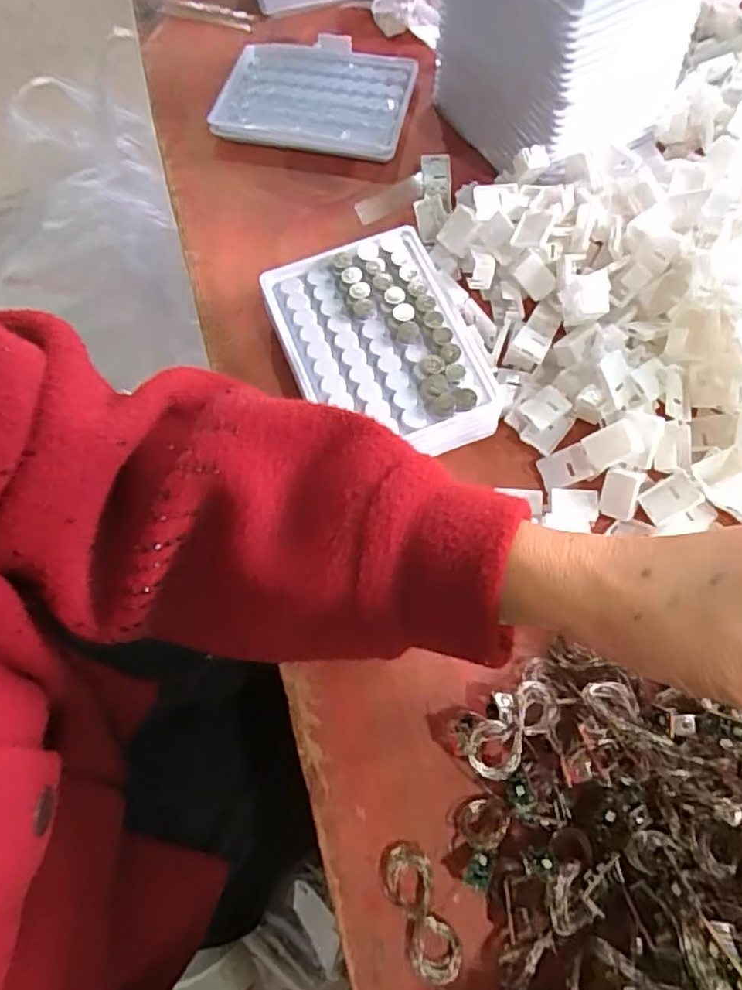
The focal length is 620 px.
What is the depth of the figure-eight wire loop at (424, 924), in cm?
26.3
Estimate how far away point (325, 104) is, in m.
0.435
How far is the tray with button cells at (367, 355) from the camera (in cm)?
34.0
